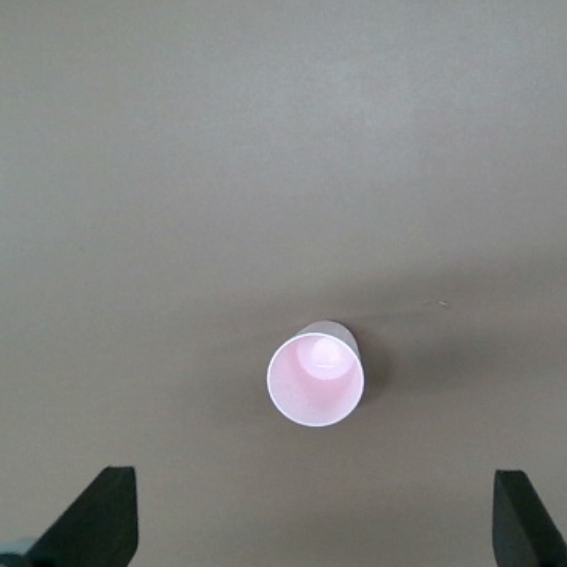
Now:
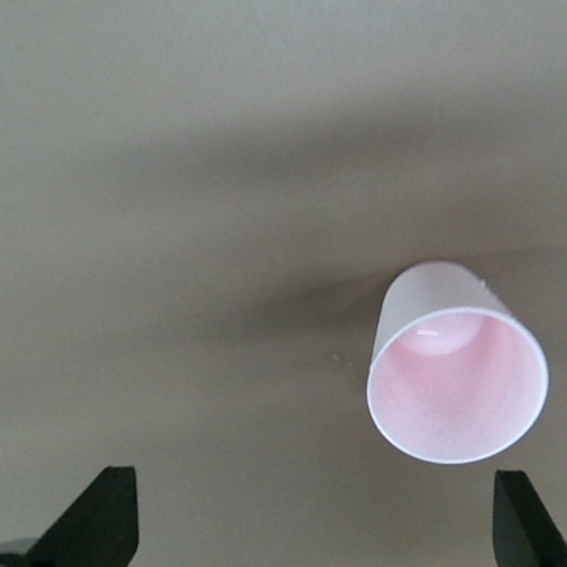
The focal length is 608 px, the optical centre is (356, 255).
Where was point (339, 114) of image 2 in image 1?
[268, 236]
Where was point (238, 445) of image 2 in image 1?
[206, 437]
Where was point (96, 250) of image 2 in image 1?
[132, 309]
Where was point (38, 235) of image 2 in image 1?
[101, 299]
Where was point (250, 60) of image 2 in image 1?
[221, 207]
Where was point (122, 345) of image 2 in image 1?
[141, 368]
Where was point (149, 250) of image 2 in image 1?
[161, 310]
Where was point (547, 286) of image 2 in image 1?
[391, 338]
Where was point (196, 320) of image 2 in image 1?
[185, 353]
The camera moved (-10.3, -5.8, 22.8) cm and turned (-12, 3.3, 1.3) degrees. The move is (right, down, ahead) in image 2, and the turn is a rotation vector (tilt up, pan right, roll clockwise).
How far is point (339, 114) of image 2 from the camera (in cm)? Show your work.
Match in image 1: (268, 236)
Lens distortion: small
Corrected for the turn = (268, 236) rotated by (12, -3.3, -1.3) degrees = (227, 107)
Shift in x = 227 − 339 = -112 px
Pixels from centre = 227 − 356 = -129 px
Depth = (focal length × move right − pixels from centre × move ahead) / shift = (608 × (-10.3) − (-129) × 22.8) / (-112) = (-6262.4 − (-2941.2)) / (-112) = -3321.2 / (-112) = 29.7 cm
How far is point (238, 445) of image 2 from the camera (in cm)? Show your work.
Match in image 1: (206, 437)
Lens distortion: small
Corrected for the turn = (206, 437) rotated by (12, -3.3, -1.3) degrees = (178, 310)
Shift in y = 310 − 445 = -135 px
Pixels from centre = 310 − 255 = 55 px
Depth = (focal length × move down − pixels from centre × move ahead) / shift = (608 × (-5.8) − 55 × 22.8) / (-135) = (-3526.4 − 1254) / (-135) = -4780.4 / (-135) = 35.4 cm
